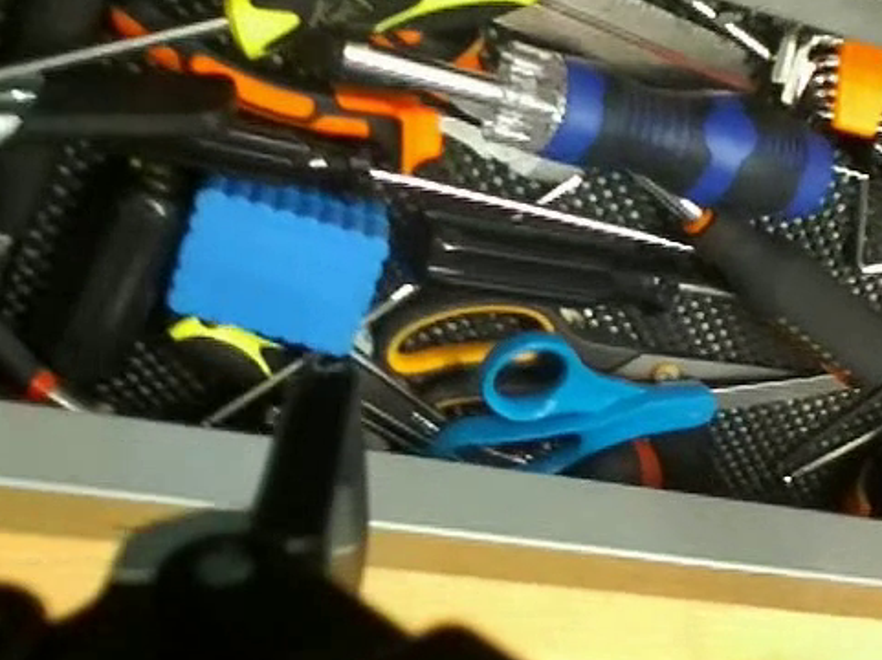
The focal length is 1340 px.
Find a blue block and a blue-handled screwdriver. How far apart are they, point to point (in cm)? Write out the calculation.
Blue block: pixel (288, 246), depth ≈ 43.4 cm
Blue-handled screwdriver: pixel (728, 154), depth ≈ 44.8 cm
Offset in the image plane ≈ 14.8 cm
Depth offset = 44.8 - 43.4 = 1.4 cm
Distance = sqrt(offset in the image plane^2 + depth offset^2) = sqrt(14.8^2 + 1.4^2) = 14.9 cm
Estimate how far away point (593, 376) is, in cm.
50.8
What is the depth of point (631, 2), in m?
0.43
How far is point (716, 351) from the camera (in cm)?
54.3
